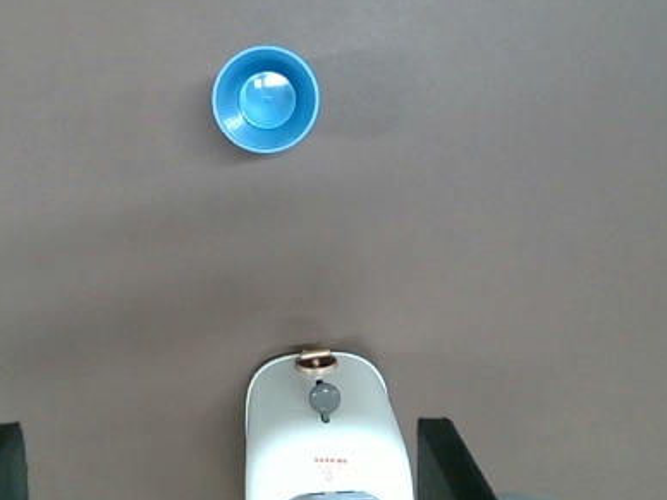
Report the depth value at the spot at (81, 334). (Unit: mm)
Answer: Somewhere near 641 mm.
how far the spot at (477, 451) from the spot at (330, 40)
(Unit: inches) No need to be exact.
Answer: Close to 17 in.
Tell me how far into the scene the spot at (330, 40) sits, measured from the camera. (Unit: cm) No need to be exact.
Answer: It's roughly 59 cm from the lens.
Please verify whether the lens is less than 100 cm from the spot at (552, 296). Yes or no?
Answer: Yes.
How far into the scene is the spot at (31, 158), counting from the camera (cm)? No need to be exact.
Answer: Looks like 60 cm.
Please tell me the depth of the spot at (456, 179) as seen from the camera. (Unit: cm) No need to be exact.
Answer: Looks like 63 cm.
